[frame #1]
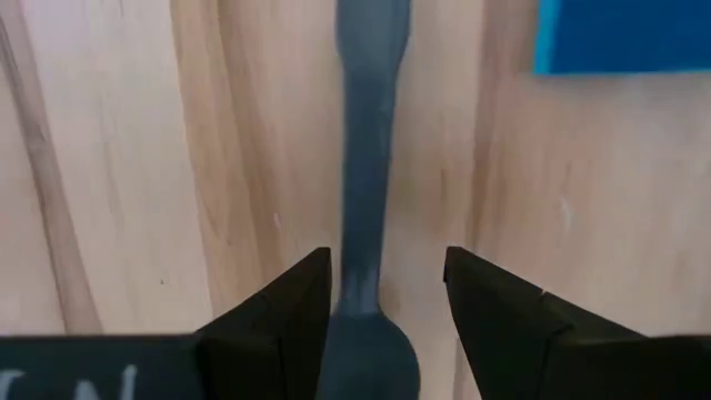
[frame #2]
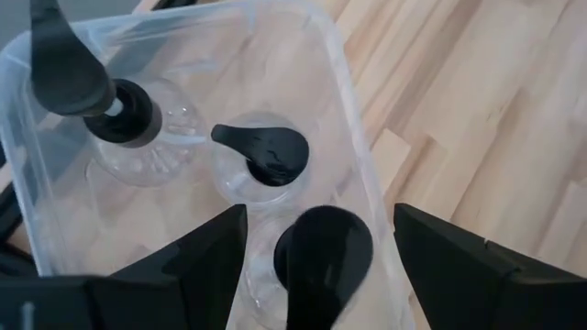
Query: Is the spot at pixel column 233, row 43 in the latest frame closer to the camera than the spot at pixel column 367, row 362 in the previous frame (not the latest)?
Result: Nope
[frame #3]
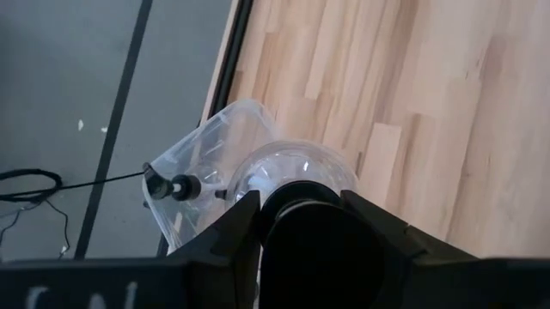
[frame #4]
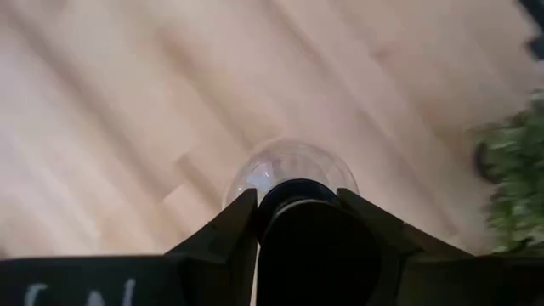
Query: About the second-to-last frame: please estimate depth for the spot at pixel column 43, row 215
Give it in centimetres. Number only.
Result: 161.7
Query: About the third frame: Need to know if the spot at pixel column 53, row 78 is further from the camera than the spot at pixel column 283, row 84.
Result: Yep
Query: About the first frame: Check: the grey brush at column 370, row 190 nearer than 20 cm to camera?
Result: Yep
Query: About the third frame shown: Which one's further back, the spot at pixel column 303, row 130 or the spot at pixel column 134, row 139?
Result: spot at pixel column 134, row 139
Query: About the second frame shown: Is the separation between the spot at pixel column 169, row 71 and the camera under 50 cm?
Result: Yep
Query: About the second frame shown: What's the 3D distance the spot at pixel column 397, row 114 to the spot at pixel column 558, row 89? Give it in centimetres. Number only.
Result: 25.5
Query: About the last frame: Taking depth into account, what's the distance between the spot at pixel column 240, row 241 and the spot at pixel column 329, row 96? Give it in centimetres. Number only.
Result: 28.6
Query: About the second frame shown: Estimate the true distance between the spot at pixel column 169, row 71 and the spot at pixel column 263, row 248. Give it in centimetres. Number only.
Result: 20.9
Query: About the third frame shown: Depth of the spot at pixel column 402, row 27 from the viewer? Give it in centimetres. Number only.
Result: 43.8
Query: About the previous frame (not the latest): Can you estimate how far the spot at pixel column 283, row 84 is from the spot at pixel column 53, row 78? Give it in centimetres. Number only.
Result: 187.1
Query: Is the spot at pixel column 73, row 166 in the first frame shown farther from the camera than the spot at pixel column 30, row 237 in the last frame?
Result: Nope
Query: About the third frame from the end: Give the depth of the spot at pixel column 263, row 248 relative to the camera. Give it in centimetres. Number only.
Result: 31.3
